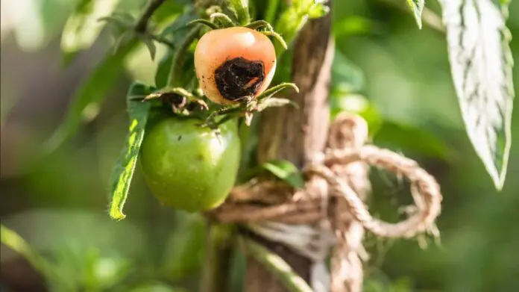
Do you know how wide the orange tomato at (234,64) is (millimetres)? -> 37 mm
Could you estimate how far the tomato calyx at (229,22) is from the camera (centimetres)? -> 49.4 cm
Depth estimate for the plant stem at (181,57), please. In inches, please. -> 21.2 in
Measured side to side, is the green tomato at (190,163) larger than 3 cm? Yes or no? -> Yes
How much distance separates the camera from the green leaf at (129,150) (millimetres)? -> 516 mm
